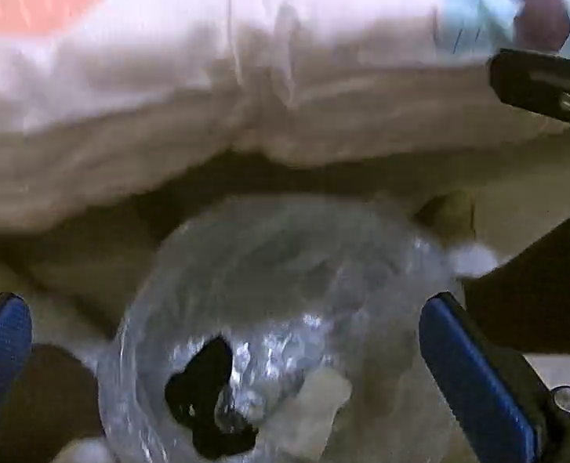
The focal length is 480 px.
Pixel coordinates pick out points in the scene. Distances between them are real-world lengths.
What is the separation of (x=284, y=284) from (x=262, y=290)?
0.78 inches

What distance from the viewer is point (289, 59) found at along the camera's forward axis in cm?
14.9

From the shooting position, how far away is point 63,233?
459 millimetres

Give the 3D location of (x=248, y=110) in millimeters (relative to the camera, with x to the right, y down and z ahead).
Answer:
(-13, -43, 167)

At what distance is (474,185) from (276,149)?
16.46 inches

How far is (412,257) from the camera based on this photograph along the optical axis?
1.158ft

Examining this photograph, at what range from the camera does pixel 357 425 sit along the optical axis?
425 millimetres

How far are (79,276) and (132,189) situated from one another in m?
0.293

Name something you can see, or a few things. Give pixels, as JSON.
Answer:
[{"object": "clear-lined bin", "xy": [272, 374]}]

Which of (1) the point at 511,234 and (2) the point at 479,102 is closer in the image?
(2) the point at 479,102

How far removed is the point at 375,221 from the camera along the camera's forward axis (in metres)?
0.356

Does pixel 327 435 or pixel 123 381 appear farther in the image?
pixel 327 435

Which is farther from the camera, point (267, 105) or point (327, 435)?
point (327, 435)

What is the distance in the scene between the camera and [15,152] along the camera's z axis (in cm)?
14.5

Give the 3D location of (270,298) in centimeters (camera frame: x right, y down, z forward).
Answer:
(-1.2, 5.9, 42.5)

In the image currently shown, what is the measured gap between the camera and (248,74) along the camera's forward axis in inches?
5.89

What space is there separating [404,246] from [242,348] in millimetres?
167

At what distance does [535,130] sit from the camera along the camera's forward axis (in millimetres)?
258
